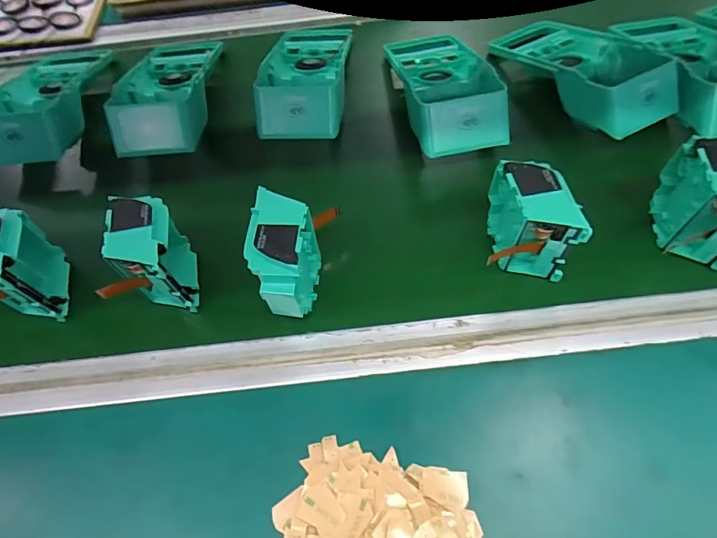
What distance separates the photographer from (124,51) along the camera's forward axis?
21.67 inches

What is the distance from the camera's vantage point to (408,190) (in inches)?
16.41

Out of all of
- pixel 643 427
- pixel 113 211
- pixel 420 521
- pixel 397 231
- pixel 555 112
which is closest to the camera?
pixel 420 521

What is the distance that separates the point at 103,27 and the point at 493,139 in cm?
49.9

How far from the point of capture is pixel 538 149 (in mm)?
443

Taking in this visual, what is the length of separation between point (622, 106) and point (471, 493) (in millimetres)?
341

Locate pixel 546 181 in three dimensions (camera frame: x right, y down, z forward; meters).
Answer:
(0.132, -0.061, 0.319)

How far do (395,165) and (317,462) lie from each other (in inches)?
10.64

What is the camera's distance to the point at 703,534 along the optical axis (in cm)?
26.8

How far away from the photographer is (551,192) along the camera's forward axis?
31.4cm

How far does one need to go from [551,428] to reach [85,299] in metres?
0.38

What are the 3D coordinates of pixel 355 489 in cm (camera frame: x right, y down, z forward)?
(-0.2, 13.7, 28.3)

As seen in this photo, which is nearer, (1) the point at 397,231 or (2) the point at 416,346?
(2) the point at 416,346

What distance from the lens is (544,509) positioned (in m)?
0.28

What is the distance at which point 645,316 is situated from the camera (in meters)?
0.33

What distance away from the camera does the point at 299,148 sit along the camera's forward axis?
452 mm

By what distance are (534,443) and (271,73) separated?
0.42 m

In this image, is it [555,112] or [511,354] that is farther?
[555,112]

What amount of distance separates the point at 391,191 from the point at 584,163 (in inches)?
7.32

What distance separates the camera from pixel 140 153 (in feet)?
1.42

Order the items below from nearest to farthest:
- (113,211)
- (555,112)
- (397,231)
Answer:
1. (113,211)
2. (397,231)
3. (555,112)

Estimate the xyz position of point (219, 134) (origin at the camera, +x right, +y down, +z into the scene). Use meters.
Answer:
(-0.145, -0.141, 0.476)

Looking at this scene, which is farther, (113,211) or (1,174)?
(1,174)
